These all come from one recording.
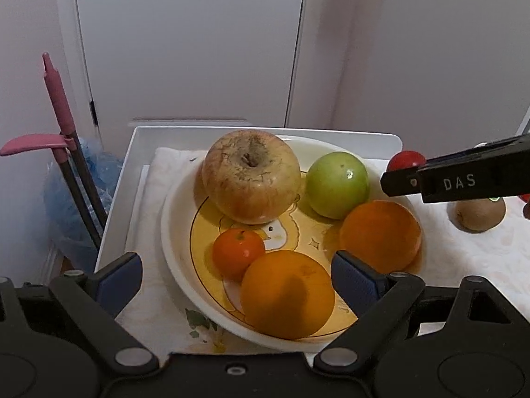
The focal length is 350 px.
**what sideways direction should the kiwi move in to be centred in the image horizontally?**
left

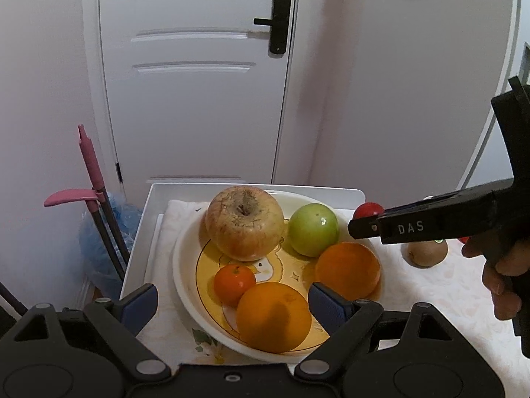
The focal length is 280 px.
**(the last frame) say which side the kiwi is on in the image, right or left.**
right

